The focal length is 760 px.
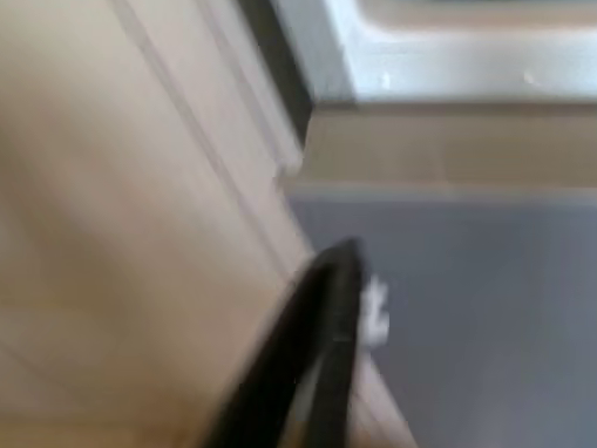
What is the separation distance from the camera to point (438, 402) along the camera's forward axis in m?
0.65

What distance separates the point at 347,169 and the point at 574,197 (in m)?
0.13

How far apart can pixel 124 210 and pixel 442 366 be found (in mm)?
284

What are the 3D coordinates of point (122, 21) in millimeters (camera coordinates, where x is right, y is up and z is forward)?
(-97, 115, 474)

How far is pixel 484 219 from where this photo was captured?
0.42 meters

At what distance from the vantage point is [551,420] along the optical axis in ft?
2.08

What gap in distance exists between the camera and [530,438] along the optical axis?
678 millimetres

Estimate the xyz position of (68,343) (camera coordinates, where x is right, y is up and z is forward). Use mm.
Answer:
(-258, -138, 934)

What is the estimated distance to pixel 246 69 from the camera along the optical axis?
19.33 inches

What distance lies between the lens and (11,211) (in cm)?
69.3

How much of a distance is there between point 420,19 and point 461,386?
0.32 m

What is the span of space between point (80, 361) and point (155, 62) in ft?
1.91

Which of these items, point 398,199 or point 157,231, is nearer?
point 398,199

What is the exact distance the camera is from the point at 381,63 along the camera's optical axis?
0.43 meters

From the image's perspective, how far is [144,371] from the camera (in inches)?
38.00

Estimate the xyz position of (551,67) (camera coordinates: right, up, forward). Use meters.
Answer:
(0.136, 0.085, 0.403)

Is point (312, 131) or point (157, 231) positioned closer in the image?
point (312, 131)

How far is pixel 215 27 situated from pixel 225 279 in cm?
30.4

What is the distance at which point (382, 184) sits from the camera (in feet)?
1.40

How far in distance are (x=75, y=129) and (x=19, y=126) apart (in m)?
0.04
